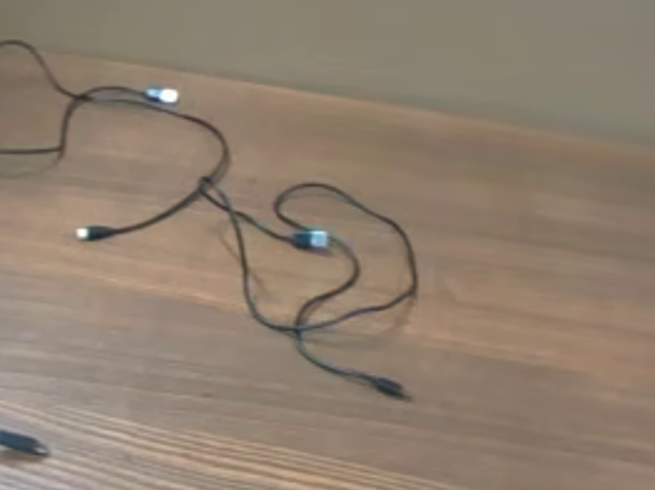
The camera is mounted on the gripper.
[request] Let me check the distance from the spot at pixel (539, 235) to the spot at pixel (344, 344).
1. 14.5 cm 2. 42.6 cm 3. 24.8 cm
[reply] 3
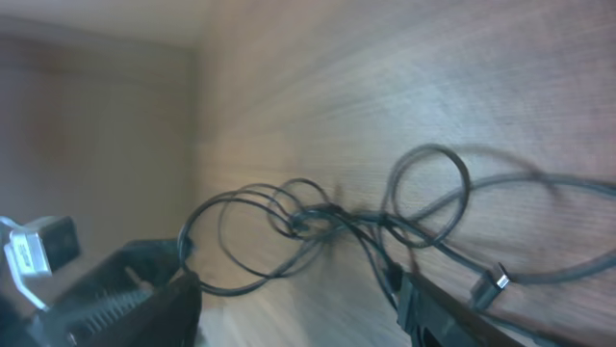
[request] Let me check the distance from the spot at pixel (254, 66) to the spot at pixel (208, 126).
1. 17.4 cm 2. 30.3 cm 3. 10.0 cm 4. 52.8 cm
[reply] 2
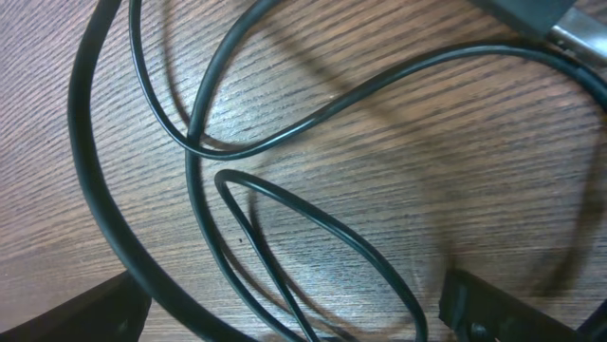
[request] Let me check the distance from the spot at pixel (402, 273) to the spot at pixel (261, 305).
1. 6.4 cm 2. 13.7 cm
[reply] 1
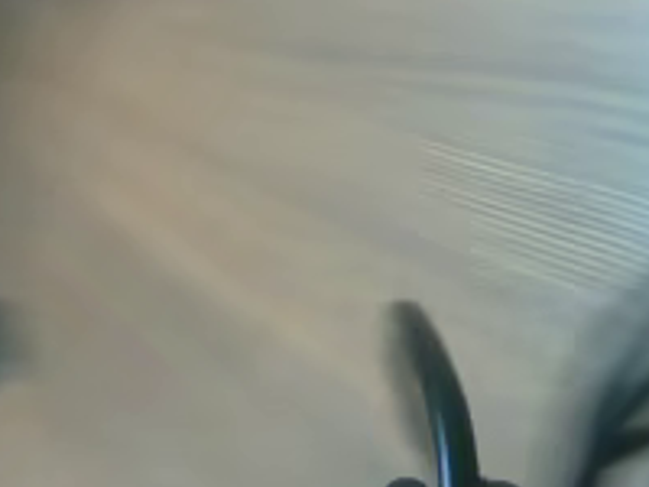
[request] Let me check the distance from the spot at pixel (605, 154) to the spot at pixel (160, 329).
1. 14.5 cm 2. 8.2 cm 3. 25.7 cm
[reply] 3
